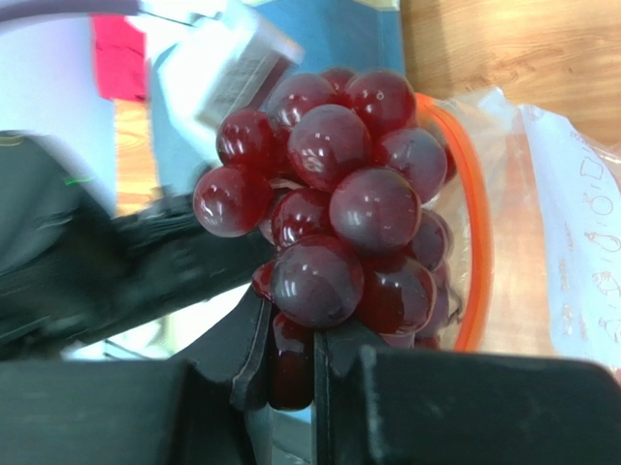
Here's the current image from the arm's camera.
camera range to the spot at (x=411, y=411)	1.3 inches
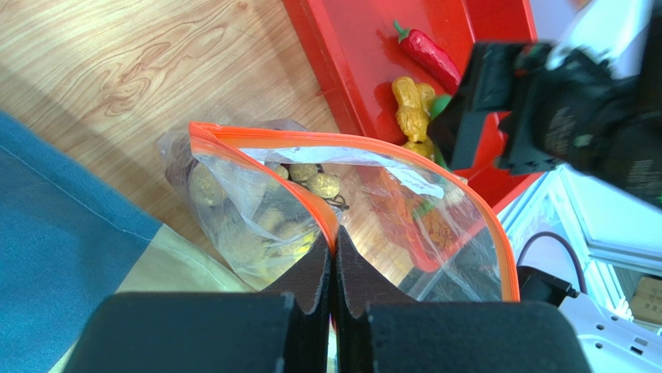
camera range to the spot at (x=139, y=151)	11.5 inches
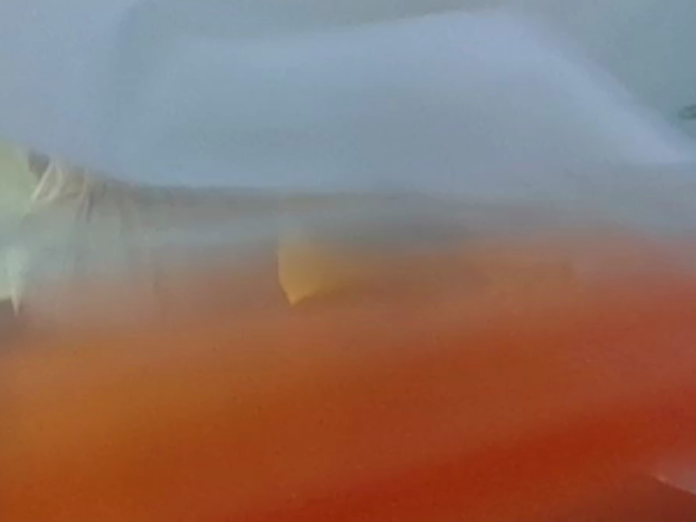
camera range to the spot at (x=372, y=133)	6.9 inches
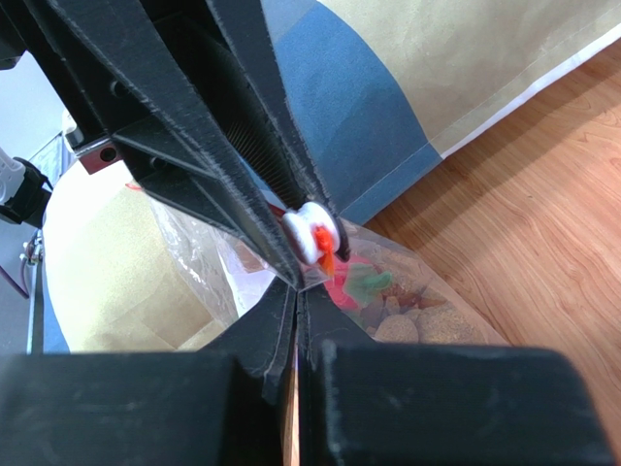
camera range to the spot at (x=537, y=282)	12.7 inches
